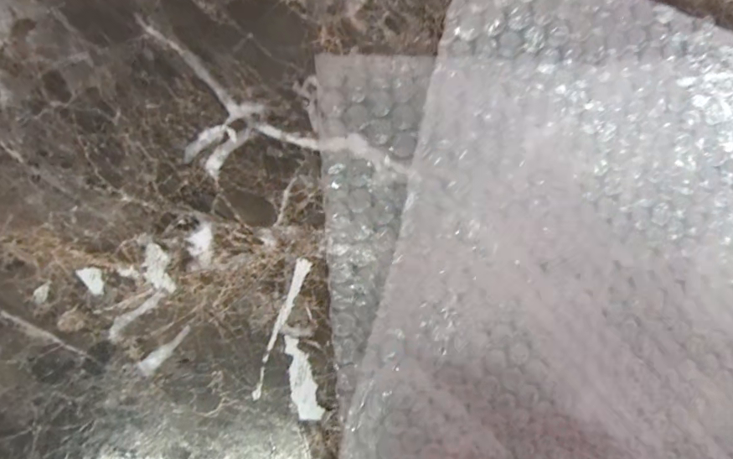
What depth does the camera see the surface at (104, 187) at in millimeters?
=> It's about 217 millimeters away.
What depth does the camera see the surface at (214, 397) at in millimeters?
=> It's about 227 millimeters away.
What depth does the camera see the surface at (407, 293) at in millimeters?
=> It's about 237 millimeters away.
